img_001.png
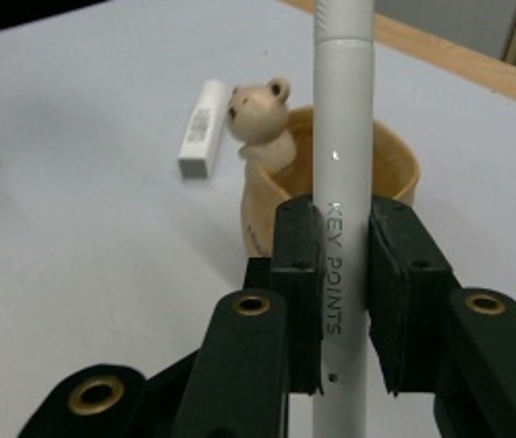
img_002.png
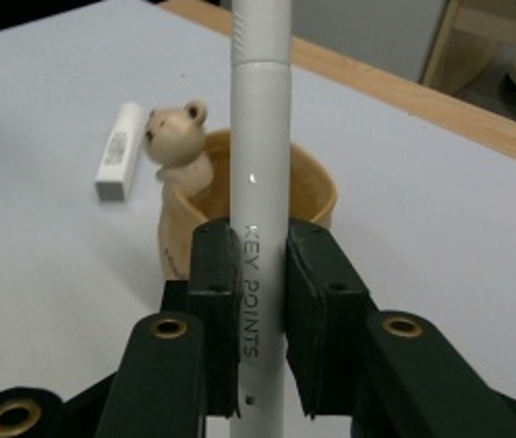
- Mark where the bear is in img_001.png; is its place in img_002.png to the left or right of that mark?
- Left
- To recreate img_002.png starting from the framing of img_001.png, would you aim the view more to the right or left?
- Right
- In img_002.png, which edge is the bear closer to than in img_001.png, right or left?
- Left
